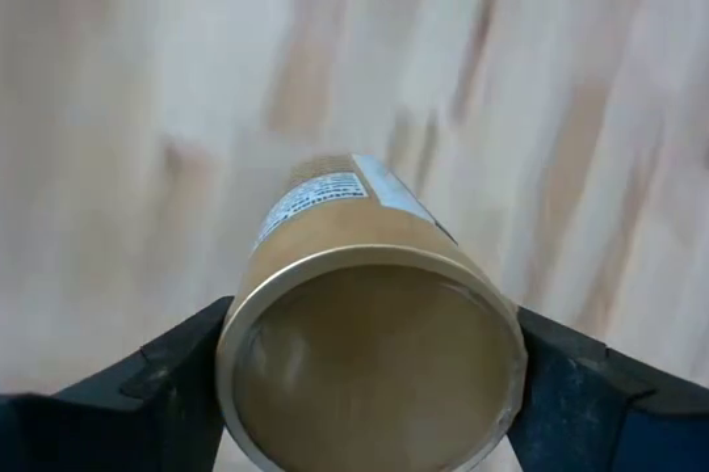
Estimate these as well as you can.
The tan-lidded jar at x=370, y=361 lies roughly 28 millimeters from the fingertips.
